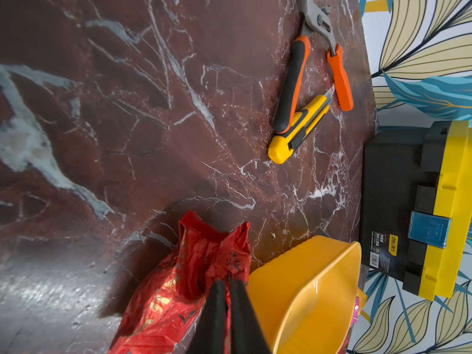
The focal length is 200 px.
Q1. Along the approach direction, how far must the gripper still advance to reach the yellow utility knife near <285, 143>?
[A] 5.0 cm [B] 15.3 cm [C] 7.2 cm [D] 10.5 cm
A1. [B] 15.3 cm

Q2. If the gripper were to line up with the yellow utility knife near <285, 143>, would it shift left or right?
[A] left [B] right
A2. [B] right

